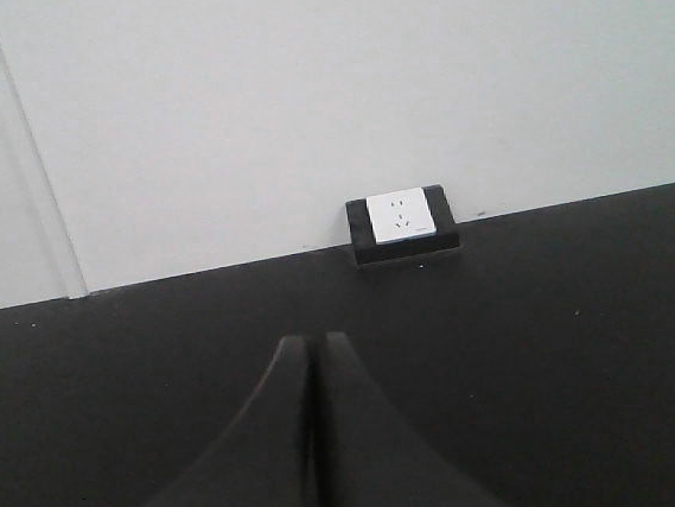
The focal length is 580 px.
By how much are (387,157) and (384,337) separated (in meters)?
0.32

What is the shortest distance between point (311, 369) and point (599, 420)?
434 mm

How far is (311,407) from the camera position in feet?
0.34

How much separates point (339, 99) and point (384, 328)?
34.0 cm

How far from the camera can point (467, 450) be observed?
0.46m

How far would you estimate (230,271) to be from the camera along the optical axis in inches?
33.81

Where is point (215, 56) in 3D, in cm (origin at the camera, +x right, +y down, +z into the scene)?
(-16.2, -26.2, 76.2)

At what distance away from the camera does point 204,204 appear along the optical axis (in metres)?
0.85

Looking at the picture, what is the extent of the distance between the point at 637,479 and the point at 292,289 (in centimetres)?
45.3

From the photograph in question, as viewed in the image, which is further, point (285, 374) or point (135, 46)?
point (135, 46)

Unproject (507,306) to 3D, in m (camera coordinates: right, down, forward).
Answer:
(0.183, 0.057, 0.646)

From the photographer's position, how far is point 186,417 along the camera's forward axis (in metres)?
0.55

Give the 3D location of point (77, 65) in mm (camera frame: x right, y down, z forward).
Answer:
(-339, -245, 745)

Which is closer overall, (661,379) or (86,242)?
(661,379)

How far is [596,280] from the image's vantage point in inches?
26.41

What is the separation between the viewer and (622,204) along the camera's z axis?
856 mm

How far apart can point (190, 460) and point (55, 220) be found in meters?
0.48

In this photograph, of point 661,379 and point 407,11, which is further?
point 407,11

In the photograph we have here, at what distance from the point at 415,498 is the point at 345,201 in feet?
2.66

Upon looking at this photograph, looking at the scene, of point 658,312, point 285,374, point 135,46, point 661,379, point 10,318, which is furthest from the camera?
point 10,318

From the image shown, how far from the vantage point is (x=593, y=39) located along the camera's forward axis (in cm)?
80.7

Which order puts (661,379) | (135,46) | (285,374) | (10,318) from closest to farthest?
(285,374), (661,379), (135,46), (10,318)

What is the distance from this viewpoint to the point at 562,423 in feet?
1.55
